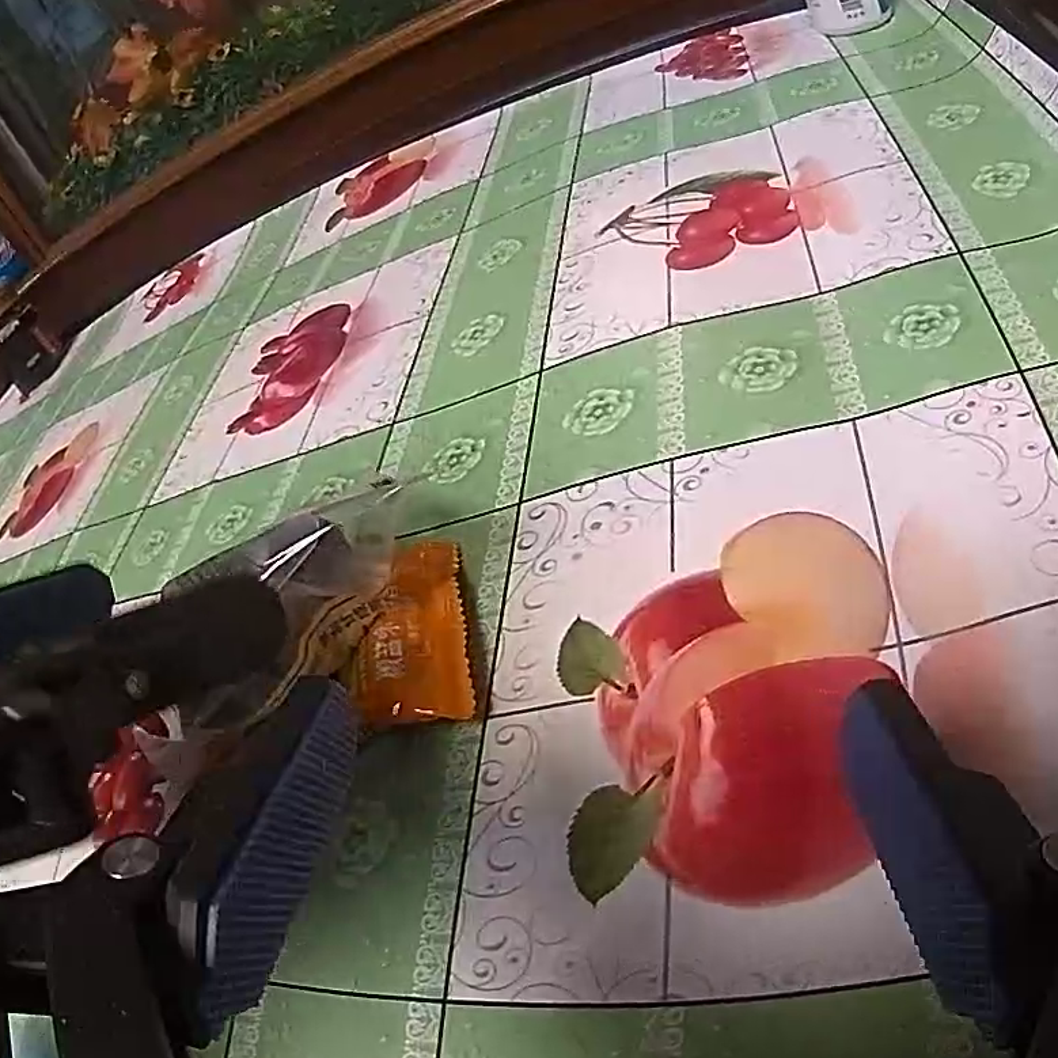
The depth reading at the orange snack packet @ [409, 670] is 0.193 m.
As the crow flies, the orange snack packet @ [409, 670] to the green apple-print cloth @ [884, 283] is 0.174 m.
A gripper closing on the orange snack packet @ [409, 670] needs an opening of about 0.027 m.
